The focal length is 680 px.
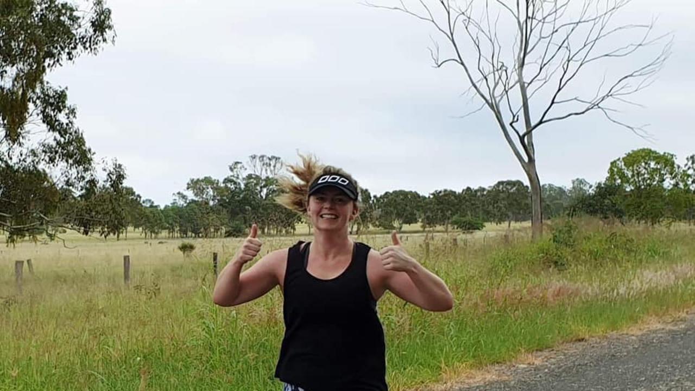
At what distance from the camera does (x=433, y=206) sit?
5247 centimetres

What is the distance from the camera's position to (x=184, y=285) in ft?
38.7

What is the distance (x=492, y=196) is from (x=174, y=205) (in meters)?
36.7

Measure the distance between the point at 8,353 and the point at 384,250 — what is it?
523 cm

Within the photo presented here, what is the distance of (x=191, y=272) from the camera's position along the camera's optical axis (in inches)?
527

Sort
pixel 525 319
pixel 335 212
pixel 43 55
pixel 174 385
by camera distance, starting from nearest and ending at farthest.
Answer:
pixel 335 212, pixel 174 385, pixel 525 319, pixel 43 55

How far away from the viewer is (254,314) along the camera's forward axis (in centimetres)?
682

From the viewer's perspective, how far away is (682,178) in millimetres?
45844

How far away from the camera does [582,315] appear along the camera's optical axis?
8.45 m

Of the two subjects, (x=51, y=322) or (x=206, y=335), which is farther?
(x=51, y=322)

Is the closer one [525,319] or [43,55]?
[525,319]

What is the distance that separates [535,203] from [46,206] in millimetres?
13758

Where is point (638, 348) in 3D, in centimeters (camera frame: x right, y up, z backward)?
(309, -162, -718)

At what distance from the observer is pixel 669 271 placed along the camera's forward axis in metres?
12.2

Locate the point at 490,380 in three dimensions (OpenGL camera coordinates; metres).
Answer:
(1.24, -1.61, -5.88)

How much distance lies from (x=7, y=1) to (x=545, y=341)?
1380cm

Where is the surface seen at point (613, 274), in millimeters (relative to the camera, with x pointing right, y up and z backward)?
(4647, -1379, -11805)

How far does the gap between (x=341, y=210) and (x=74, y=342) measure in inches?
195

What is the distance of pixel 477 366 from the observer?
6289 mm

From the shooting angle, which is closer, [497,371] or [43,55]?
[497,371]

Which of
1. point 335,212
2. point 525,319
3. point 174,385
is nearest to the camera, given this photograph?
point 335,212

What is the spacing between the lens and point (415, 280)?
8.29ft

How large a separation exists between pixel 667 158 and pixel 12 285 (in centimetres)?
4058
